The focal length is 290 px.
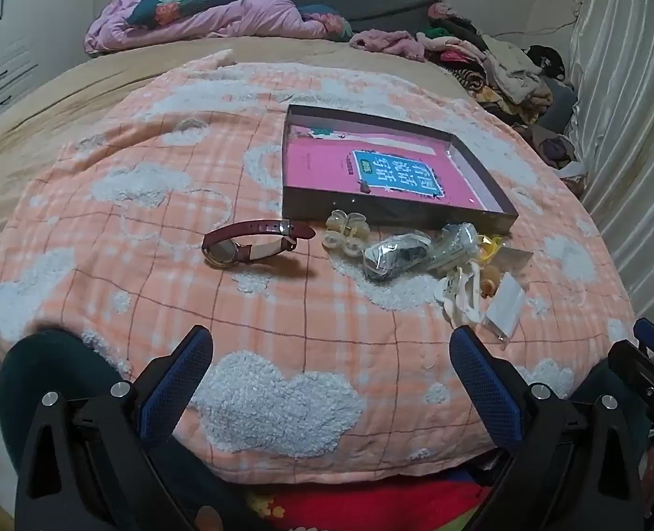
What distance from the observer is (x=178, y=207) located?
268mm

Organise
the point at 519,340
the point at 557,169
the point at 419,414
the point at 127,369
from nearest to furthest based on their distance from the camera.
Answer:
the point at 127,369
the point at 419,414
the point at 519,340
the point at 557,169

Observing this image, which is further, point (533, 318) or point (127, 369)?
point (533, 318)

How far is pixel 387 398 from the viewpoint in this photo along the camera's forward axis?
0.212 m

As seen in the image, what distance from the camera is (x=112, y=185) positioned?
10.78 inches

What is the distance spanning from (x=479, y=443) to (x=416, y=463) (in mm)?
75

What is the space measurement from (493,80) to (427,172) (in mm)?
1611

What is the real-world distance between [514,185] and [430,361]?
1.369 ft

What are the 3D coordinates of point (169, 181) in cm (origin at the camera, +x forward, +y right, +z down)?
(29.2, -18.4, -9.6)

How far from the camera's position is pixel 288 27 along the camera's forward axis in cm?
109.3

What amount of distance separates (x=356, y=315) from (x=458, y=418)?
0.450 feet

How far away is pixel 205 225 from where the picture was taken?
0.866ft

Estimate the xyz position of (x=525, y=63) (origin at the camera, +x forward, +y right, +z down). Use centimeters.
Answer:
(121.4, 132.4, -131.3)

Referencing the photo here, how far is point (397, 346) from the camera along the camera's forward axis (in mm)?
230

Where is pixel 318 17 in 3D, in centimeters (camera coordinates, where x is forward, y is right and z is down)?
(112.2, -4.8, -132.0)

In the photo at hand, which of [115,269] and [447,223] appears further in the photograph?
[447,223]

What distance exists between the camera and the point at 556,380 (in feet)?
0.776

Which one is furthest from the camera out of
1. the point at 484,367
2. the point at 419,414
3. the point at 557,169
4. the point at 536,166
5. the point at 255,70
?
the point at 557,169

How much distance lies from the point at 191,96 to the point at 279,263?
1.519 ft

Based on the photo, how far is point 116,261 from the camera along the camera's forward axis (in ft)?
0.729

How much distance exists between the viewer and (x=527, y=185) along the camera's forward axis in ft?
1.556

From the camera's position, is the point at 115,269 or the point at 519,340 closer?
the point at 115,269

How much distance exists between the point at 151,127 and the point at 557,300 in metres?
0.625
